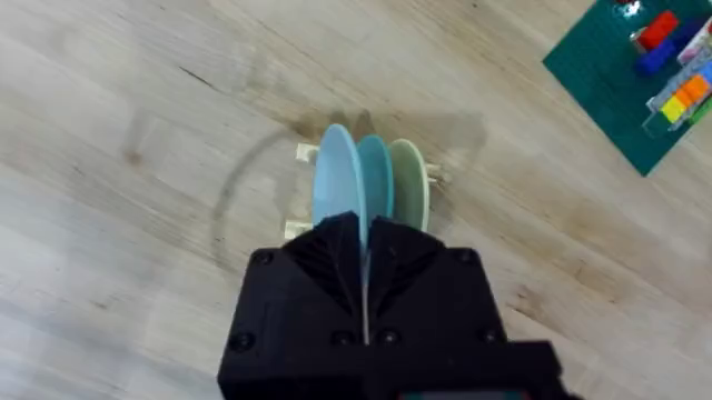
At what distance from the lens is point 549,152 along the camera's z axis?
39.1 cm

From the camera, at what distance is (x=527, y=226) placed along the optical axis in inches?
15.67

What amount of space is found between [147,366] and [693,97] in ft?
1.68

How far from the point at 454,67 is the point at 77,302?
15.17 inches

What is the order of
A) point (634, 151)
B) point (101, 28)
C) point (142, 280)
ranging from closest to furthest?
point (101, 28), point (142, 280), point (634, 151)

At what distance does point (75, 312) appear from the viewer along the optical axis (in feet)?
1.13

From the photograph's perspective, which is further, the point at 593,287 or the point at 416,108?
the point at 593,287

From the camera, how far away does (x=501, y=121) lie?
38.0cm

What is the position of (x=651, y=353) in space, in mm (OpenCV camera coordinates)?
(315, 174, 440)

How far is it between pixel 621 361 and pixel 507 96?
0.31m

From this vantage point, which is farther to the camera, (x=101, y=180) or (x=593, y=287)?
(x=593, y=287)

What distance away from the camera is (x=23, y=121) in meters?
0.32

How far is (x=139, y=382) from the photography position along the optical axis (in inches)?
14.19

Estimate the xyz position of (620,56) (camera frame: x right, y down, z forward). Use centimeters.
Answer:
(24.6, -13.1, 38.5)

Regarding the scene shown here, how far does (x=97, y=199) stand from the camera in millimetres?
336

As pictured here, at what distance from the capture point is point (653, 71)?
372 mm

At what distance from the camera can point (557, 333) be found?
0.42m

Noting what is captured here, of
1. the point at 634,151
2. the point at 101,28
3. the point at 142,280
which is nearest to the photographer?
the point at 101,28

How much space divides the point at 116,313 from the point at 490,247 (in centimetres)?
34.3

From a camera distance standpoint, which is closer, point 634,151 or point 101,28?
point 101,28

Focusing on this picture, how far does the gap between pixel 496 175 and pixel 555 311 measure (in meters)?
0.16

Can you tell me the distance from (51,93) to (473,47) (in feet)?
1.16

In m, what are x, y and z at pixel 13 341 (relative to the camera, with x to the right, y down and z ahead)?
(-0.291, 0.124, 0.340)
